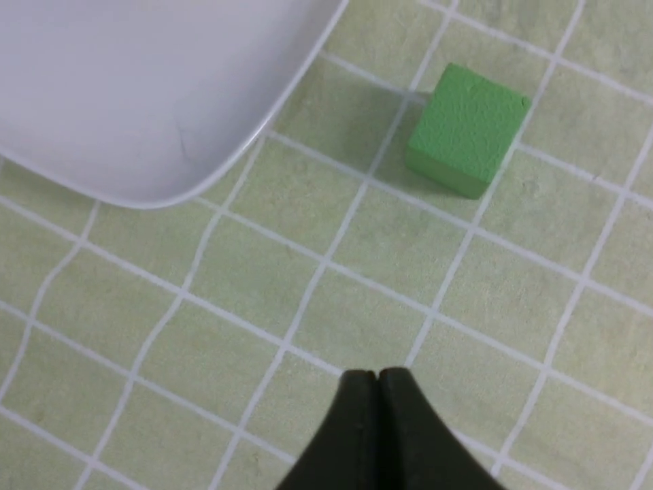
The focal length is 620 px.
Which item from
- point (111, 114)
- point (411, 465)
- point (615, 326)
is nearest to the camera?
point (411, 465)

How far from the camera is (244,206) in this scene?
266 mm

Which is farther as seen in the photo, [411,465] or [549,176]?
[549,176]

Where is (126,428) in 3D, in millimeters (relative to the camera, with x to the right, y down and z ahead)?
(-82, 75, 256)

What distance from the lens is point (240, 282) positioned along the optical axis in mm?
261

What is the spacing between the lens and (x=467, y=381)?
247 mm

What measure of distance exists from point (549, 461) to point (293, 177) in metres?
0.156

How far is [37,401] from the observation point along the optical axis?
0.260m

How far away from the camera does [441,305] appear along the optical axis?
25.3cm

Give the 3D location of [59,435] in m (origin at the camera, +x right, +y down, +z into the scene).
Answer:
(-0.109, 0.078, 0.257)

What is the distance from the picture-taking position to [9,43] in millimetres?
280

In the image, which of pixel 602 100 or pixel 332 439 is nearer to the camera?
pixel 332 439

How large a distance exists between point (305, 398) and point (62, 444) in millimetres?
101

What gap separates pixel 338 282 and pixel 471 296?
5.6 centimetres

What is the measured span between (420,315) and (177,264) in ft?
0.342

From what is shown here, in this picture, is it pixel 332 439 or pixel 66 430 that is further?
pixel 66 430

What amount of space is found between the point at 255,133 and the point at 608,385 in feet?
0.566

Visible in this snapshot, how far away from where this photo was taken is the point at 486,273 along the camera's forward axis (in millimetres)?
253

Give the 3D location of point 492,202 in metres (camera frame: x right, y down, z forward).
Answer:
(0.070, -0.018, 0.257)

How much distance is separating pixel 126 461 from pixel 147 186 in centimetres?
11.3

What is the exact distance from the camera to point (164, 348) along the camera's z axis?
259 mm

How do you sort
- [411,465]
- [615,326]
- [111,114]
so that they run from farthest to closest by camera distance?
[111,114], [615,326], [411,465]

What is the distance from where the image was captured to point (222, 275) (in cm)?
26.2
